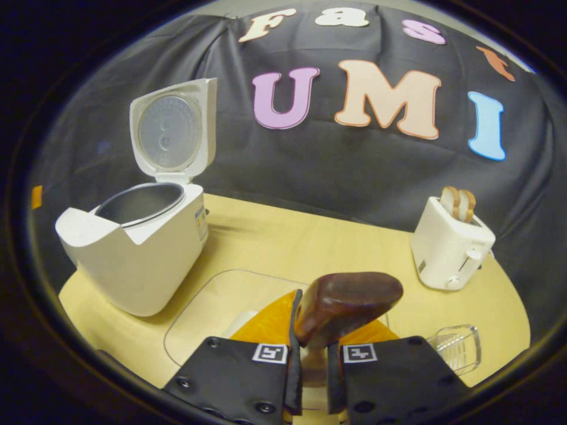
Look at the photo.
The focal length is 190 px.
**Question:** So how far away from us is pixel (315, 296) in this picture (meters)? Return JSON.
**Answer:** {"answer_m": 0.06}

**Question:** How far into the scene is pixel (445, 232), counting from the camera (meters)? Return JSON.
**Answer:** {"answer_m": 0.25}

**Question:** How far are pixel (460, 251) and pixel (445, 232) from each other (meters)? Return JSON.
**Answer:** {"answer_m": 0.05}

**Question:** Out of pixel (295, 285) and pixel (361, 165), which is closer in? Return JSON.
**Answer:** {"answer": "pixel (295, 285)"}

